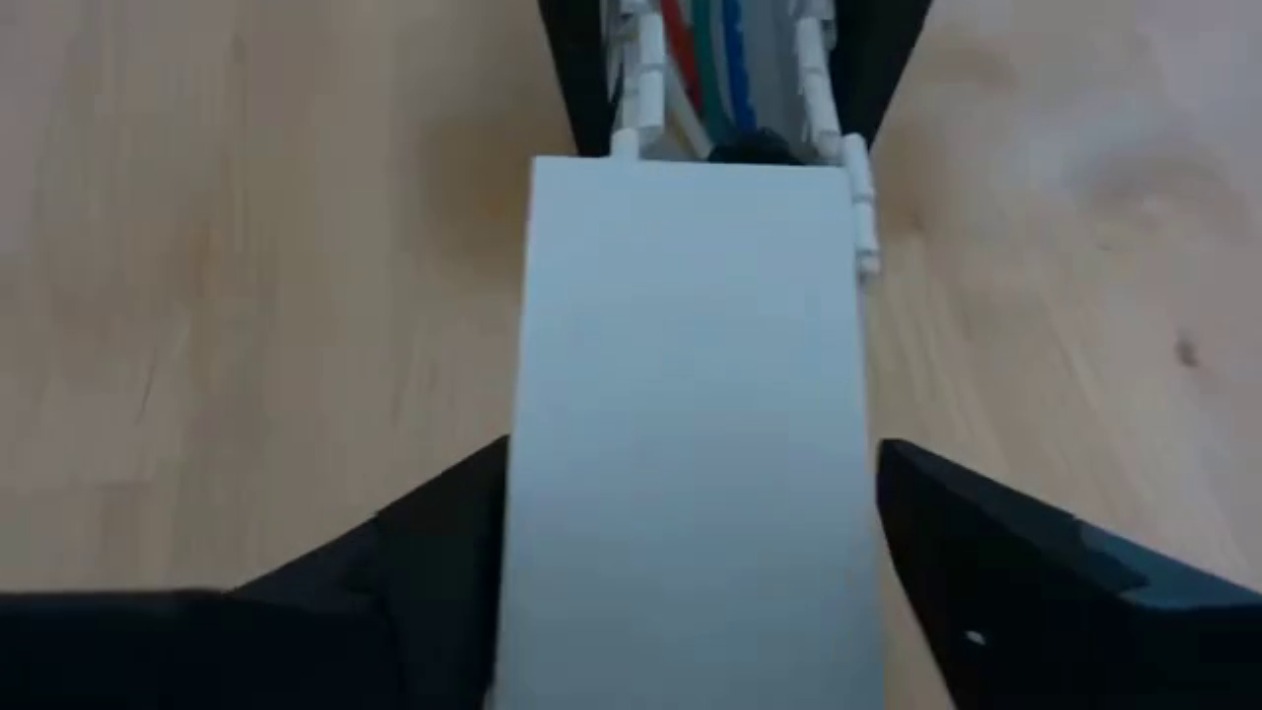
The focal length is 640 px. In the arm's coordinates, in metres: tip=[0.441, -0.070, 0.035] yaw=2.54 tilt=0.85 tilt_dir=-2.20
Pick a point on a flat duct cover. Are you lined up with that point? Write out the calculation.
Flat duct cover: at (689, 413)
Spot straight below the gripper: (700, 466)
Gap right in the image ≈ -0.006 m
Gap up in the image ≈ -0.003 m
Image right, in the arm's axes = (cos(yaw), sin(yaw)) = (cos(2.54), sin(2.54)) = (-0.824, 0.566)
Image up, in the arm's axes = (-sin(yaw), cos(yaw)) = (-0.566, -0.824)
Move = gap right × image right + gap up × image up = -0.006 × (-0.824, 0.566) + (-0.003) × (-0.566, -0.824) = (0.007, -0.001) m
Target = tip + move = (0.441, -0.070) + (0.007, -0.001) = (0.448, -0.071) m
Length of the move = √(0.007² + (-0.001)²) = 0.007 m
Lined up (within 0.02 m)? 0.007 < 0.02, so yes
